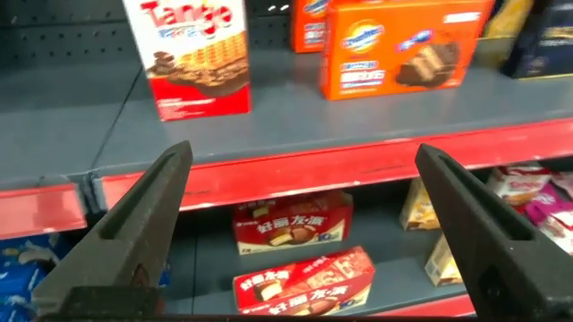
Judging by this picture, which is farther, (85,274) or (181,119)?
(181,119)

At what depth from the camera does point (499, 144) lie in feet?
0.989

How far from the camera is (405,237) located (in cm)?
67.5

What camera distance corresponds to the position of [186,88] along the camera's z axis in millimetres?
295

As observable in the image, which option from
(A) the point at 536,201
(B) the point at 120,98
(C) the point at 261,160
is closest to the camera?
(C) the point at 261,160

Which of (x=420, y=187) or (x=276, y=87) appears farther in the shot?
(x=420, y=187)

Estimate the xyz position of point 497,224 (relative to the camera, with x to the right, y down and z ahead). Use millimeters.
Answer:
(63, 19, 86)

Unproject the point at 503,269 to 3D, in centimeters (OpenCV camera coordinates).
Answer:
(5.6, 2.8, 7.4)

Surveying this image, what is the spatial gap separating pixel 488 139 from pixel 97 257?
0.343 metres

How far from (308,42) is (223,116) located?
232 millimetres

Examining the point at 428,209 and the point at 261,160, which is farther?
the point at 428,209

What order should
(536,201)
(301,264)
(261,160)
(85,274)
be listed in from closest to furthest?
(85,274)
(261,160)
(301,264)
(536,201)

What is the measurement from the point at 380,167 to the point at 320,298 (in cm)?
30.9

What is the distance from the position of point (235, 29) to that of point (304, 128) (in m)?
0.114

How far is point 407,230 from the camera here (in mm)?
691

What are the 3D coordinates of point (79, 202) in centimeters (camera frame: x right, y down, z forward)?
(-17.8, 3.6, 25.0)

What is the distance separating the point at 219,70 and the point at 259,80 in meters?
0.112

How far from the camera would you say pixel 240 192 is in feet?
0.890

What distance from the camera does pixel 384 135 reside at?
28.2cm

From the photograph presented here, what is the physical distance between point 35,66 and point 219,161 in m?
0.429

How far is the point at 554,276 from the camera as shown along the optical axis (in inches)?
2.61

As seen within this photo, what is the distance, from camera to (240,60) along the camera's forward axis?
288 millimetres

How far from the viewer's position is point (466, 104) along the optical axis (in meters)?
0.325
